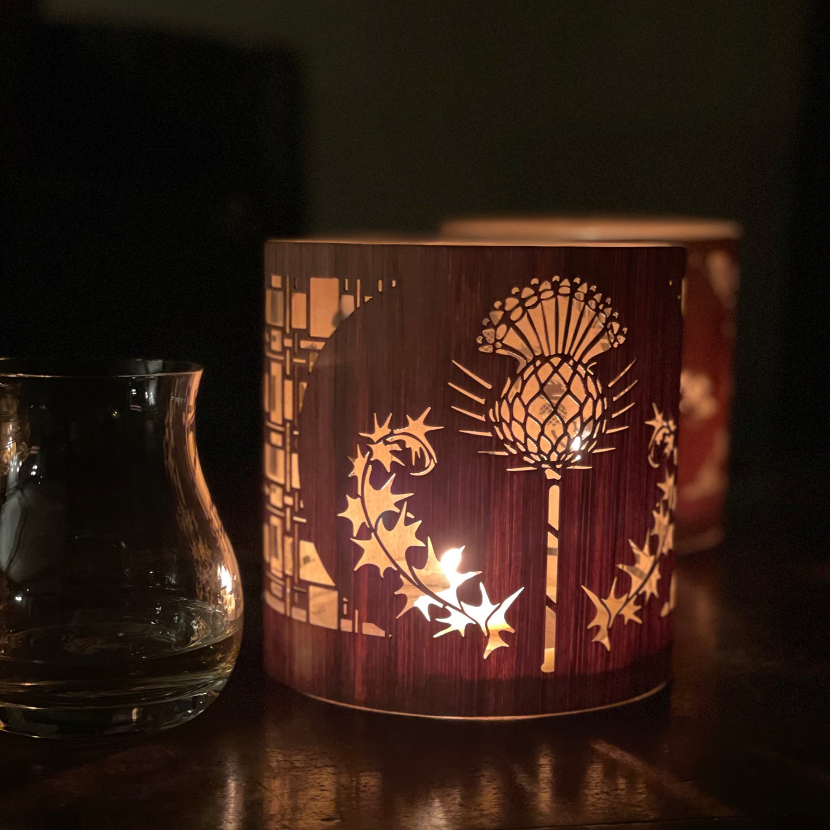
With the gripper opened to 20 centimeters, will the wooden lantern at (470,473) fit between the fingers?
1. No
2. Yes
2.
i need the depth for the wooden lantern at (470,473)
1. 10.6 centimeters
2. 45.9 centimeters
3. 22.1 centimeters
2.
